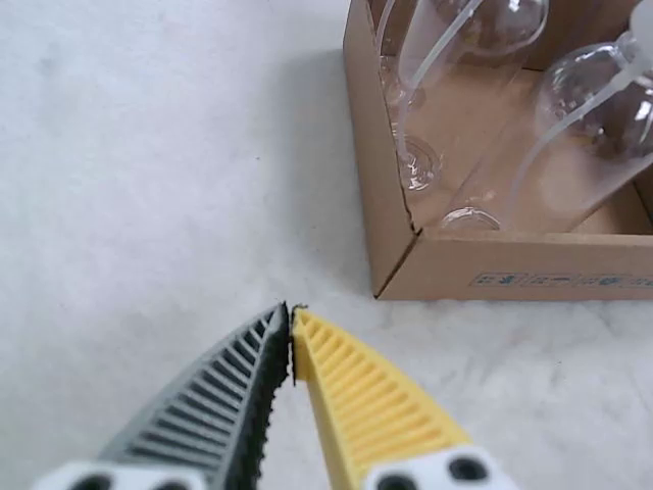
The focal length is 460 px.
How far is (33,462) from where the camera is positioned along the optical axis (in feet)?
0.462

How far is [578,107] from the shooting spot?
0.442ft

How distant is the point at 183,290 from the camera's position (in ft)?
0.588

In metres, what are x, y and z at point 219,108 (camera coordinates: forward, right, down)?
(0.235, -0.055, -0.070)

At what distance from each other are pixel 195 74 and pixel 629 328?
0.241 metres

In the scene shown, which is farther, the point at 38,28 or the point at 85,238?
the point at 38,28

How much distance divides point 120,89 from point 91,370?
0.144 meters

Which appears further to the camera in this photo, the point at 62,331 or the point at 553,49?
the point at 553,49

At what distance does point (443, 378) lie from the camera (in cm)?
17.3

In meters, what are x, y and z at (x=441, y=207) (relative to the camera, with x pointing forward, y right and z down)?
(0.222, 0.055, -0.019)

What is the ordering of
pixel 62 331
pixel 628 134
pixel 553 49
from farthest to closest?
1. pixel 553 49
2. pixel 62 331
3. pixel 628 134

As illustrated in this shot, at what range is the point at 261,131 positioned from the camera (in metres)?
0.232

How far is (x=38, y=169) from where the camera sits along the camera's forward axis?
19.9 cm

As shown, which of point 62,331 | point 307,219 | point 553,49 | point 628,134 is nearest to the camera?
point 628,134

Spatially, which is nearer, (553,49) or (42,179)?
(42,179)

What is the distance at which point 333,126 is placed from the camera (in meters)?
0.242

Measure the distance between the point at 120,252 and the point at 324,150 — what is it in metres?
0.106

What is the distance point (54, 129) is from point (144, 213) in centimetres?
6.5

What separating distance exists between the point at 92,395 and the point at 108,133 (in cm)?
12.2

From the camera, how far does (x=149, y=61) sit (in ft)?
0.808

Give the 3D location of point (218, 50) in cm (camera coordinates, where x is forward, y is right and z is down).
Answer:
(26.0, -6.1, -11.0)

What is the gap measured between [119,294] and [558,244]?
15.7cm

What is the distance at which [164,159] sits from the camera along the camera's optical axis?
21.2 cm
